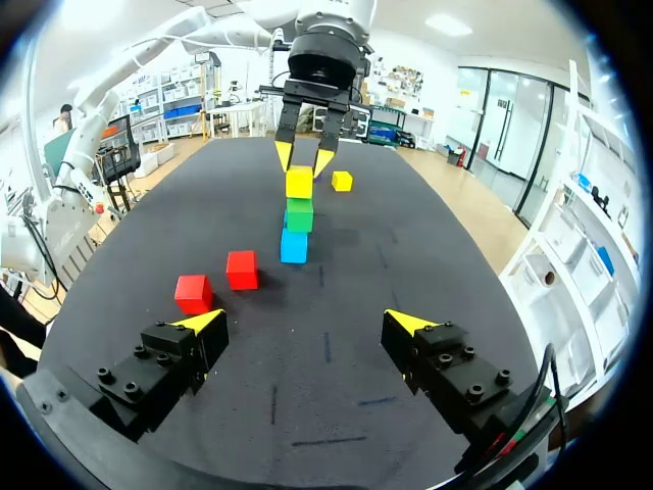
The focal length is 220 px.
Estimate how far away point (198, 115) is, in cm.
340.2
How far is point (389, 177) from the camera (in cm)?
49.8
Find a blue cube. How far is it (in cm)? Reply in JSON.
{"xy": [293, 242], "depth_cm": 24.6}
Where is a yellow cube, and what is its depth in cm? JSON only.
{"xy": [298, 176], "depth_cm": 23.8}
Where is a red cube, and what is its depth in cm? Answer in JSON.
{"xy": [241, 262], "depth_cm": 21.3}
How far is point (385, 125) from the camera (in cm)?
354.4
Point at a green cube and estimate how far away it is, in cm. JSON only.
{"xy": [298, 208], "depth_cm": 24.5}
